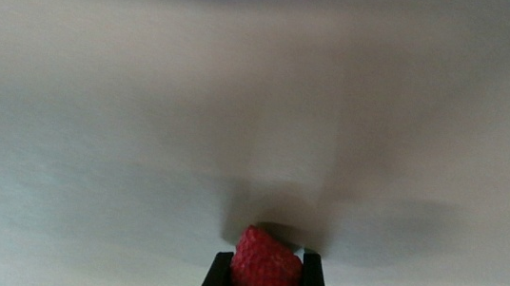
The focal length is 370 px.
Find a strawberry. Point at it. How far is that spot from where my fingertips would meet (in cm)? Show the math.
Where the fingertips would meet: pixel (267, 274), depth ≈ 16.4 cm
Strawberry: pixel (265, 280), depth ≈ 13.3 cm
Ahead = object depth - fingertip depth = 13.3 - 16.4 = -3.1 cm
Right of the fingertips ≈ 0.2 cm
Down from the fingertips ≈ -1.0 cm
Total distance = √(ahead² + right² + down²) = √((-3.1)² + 0.2² + (-1.0)²) = 3.3 cm
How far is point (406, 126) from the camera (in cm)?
10.6
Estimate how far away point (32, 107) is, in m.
0.116
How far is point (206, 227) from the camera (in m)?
0.146
